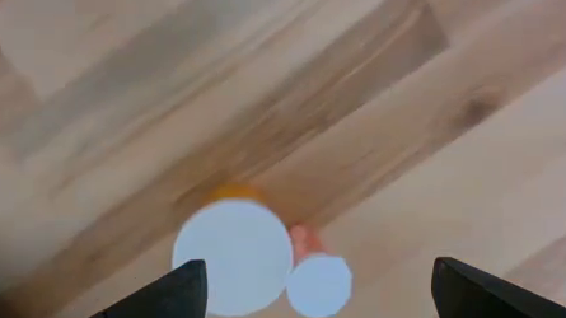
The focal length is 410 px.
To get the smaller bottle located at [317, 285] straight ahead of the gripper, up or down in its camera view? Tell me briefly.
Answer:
Move the hand down.
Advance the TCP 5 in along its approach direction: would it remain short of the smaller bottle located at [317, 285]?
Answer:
No
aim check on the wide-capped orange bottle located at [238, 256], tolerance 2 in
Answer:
Yes
